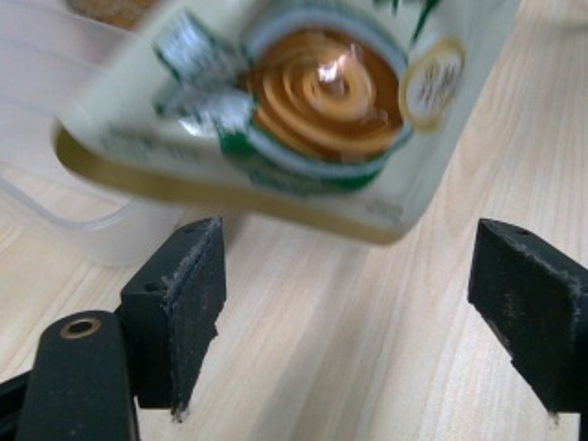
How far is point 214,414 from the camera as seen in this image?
0.160 metres

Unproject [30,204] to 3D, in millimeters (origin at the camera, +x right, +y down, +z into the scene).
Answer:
(-85, -5, 132)

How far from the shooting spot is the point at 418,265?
0.632 feet

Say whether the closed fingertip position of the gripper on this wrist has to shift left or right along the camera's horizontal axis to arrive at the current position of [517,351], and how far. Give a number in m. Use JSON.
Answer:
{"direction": "right", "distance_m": 0.032}

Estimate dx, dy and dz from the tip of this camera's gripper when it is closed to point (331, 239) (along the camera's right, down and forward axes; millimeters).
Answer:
(4, 2, 87)

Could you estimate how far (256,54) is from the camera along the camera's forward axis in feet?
0.348

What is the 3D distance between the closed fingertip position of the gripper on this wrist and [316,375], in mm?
79

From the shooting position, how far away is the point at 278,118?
0.361 feet

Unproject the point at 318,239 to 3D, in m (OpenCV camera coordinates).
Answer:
(0.013, 0.010, 0.200)

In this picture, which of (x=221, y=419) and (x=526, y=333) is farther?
(x=221, y=419)

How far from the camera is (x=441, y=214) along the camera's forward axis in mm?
207

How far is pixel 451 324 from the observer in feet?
0.582

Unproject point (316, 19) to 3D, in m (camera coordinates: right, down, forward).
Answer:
(0.006, -0.053, 0.104)

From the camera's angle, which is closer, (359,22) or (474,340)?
(359,22)

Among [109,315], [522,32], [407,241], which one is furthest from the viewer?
[522,32]

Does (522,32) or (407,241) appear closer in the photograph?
(407,241)

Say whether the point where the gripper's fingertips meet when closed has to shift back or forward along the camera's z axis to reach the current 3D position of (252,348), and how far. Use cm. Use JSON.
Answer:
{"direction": "forward", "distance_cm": 6.0}

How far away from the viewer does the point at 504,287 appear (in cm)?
8.7

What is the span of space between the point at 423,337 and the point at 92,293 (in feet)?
0.494

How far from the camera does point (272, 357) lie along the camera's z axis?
0.171 meters

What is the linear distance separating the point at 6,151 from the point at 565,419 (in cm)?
28.6

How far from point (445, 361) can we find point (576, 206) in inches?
4.74

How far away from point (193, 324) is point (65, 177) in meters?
0.168

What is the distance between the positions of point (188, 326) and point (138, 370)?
1.1cm

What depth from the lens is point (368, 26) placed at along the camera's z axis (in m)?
0.106

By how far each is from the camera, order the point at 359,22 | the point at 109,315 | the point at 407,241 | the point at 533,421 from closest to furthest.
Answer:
the point at 109,315 < the point at 359,22 < the point at 533,421 < the point at 407,241
